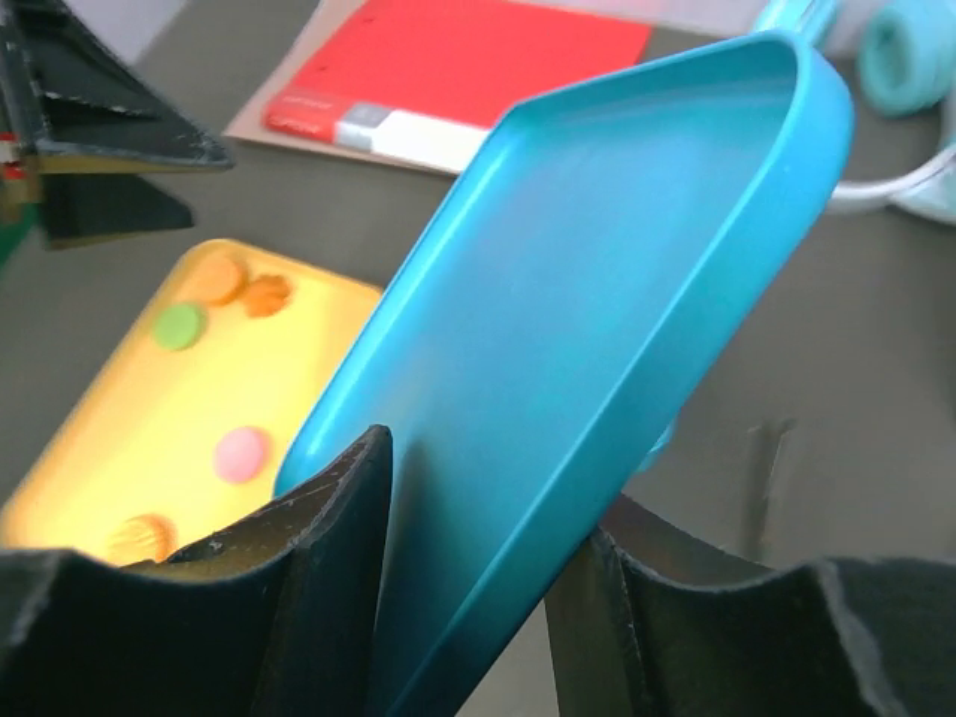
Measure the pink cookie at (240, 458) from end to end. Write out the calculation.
Physical span: about 4.3 cm
Edges: (240, 427), (240, 483)
Span in pixels = 483 - 427 = 56 px
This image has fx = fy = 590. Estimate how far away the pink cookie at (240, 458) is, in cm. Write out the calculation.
Distance from the camera = focal length * physical span / span in pixels = 590 * 4.3 / 56 = 45.3 cm
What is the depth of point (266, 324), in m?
0.500
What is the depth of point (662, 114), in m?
0.125
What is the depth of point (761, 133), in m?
0.095
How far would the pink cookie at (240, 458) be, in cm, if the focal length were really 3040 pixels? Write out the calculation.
Distance from the camera = focal length * physical span / span in pixels = 3040 * 4.3 / 56 = 233.4 cm
